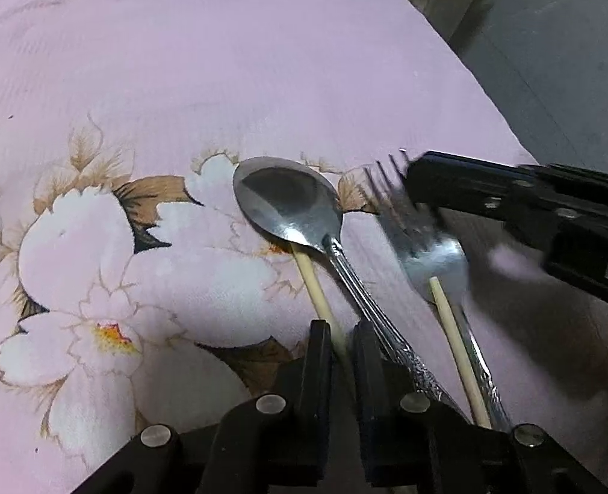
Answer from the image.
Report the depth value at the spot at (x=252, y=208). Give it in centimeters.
14.3
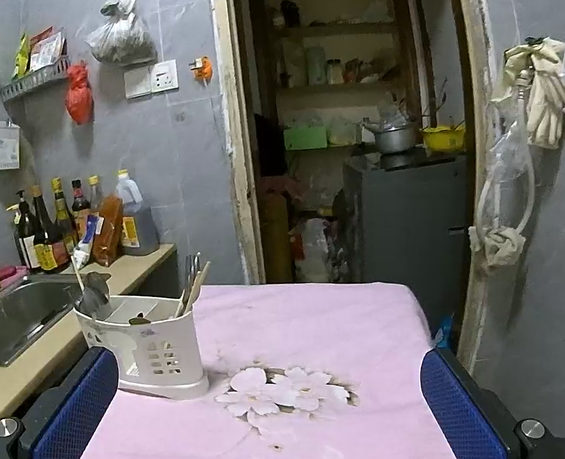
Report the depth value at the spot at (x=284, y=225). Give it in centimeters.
195.5
